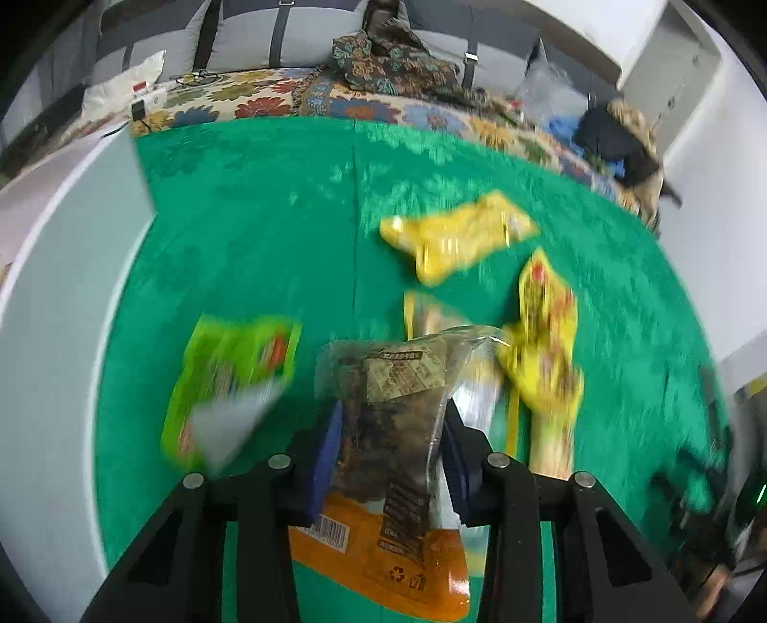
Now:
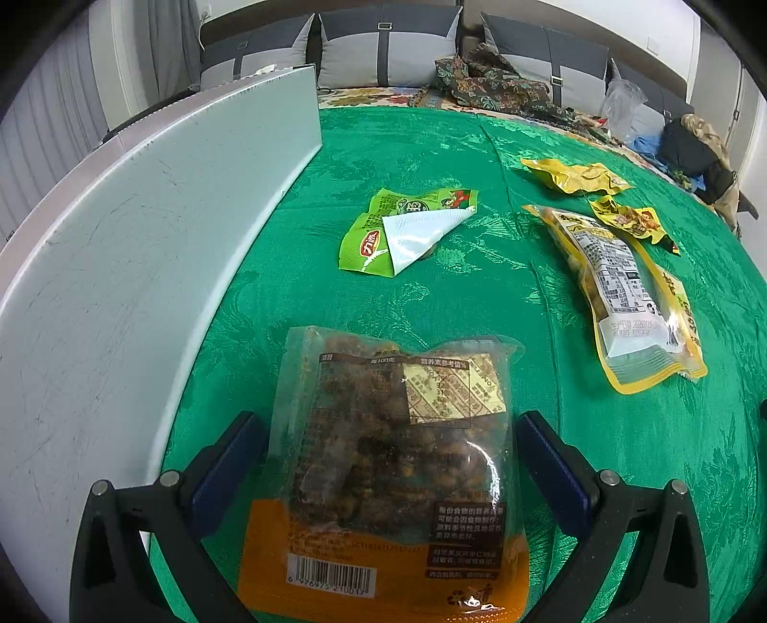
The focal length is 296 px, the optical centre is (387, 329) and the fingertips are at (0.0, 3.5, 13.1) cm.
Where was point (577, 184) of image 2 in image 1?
[453, 261]
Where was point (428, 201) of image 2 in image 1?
[241, 358]
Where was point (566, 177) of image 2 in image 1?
[438, 255]
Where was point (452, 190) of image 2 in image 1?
[272, 331]
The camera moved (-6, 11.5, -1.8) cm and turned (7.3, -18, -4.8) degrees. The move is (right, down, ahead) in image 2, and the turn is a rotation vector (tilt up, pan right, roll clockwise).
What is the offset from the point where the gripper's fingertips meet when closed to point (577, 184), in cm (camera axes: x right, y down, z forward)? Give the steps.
Same point in image 1: (453, 261)
Lens distortion: too large to triangulate
Estimated depth ≈ 20.8 cm
Right of the camera ≈ 17.6 cm
Down from the camera ≈ -13.4 cm
From the fingertips = (right, down, depth) − fingertips = (17.6, -13.4, 20.8) − (0.0, 3.5, 13.1) = (17.6, -16.9, 7.7) cm
Between the fingers? no
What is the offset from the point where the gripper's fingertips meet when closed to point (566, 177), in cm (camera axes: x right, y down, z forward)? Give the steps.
Same point in image 1: (438, 255)
Lens distortion: too large to triangulate
Estimated depth ≈ 20.7 cm
Right of the camera ≈ 16.2 cm
Down from the camera ≈ -13.8 cm
From the fingertips = (right, down, depth) − fingertips = (16.2, -13.8, 20.7) − (0.0, 3.5, 13.1) = (16.2, -17.3, 7.6) cm
Between the fingers? no
